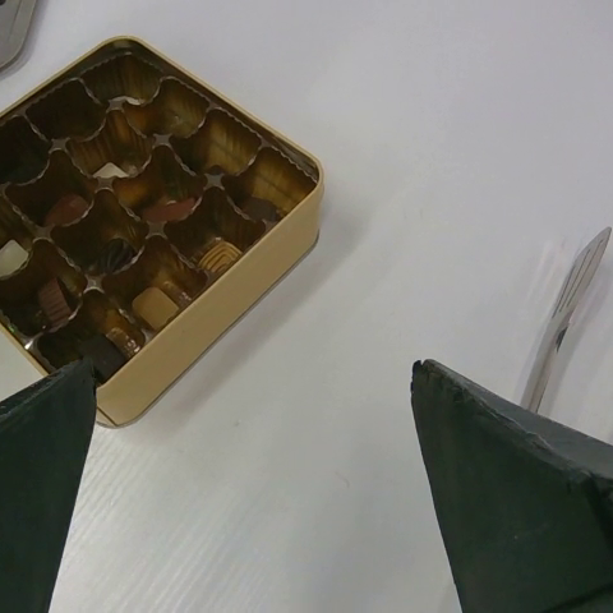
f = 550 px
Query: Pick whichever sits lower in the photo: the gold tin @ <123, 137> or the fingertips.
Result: the fingertips
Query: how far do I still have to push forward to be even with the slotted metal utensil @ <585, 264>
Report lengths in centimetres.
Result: 14.9cm
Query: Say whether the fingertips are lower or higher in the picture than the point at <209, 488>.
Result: higher
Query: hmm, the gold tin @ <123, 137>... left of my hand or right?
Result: left
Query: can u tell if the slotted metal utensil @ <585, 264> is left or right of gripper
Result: right
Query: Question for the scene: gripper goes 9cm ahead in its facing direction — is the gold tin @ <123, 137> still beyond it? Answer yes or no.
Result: yes
